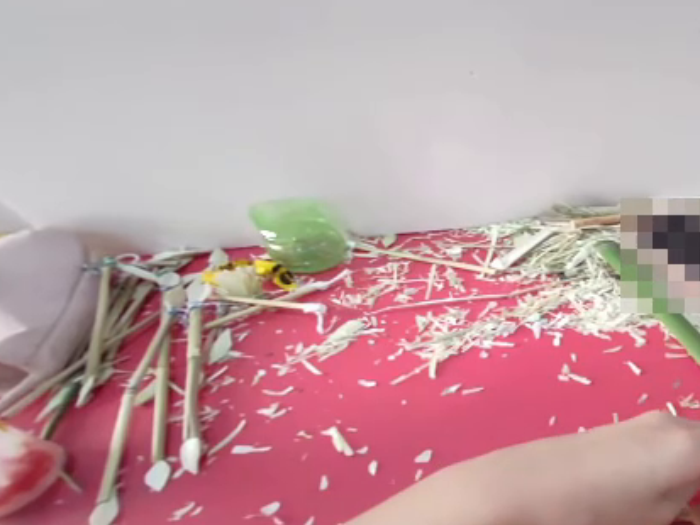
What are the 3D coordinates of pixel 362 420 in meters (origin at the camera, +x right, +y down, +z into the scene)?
(0.007, 0.136, 0.367)

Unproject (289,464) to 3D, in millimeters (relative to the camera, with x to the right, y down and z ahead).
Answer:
(-35, 162, 354)

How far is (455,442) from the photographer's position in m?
0.324

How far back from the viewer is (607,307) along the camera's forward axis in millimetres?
388

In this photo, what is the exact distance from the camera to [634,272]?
0.448 meters

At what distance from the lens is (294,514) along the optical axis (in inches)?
12.61

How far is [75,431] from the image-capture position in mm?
446

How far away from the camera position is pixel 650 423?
19.0 centimetres

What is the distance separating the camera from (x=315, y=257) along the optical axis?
564 mm

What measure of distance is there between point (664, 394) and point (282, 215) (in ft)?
1.264

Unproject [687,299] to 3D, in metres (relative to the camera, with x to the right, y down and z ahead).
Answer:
(0.264, 0.038, 0.377)

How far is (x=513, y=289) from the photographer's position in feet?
1.482

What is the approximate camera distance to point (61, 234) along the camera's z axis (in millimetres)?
608
